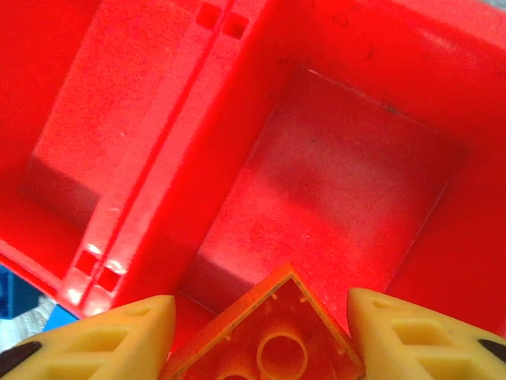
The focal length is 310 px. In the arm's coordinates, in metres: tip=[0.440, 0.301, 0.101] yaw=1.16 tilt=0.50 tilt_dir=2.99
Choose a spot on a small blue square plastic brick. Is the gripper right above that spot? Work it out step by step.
Small blue square plastic brick: pixel (18, 294)
Where the gripper would land: (257, 307)
Error right in the picture ≈ -0.145 m
Error up in the picture ≈ -0.018 m (measured parallel to the ground, though from here the point appears above the landing spot)
Picture right, in the arm's axes = (cos(yaw), sin(yaw)) = (cos(1.16), sin(1.16)) = (0.399, 0.917)
Picture up, in the arm's axes = (-sin(yaw), cos(yaw)) = (-0.917, 0.399)
Move = error right × picture right + error up × picture up = -0.145 × (0.399, 0.917) + (-0.018) × (-0.917, 0.399) = (-0.041, -0.140) m
New position = tip + move = (0.440, 0.301) + (-0.041, -0.140) = (0.399, 0.161) m
Length of the move = √((-0.041)² + (-0.140)²) = 0.146 m
Lined up (within 0.02 m)? 0.146 ≥ 0.02, so no
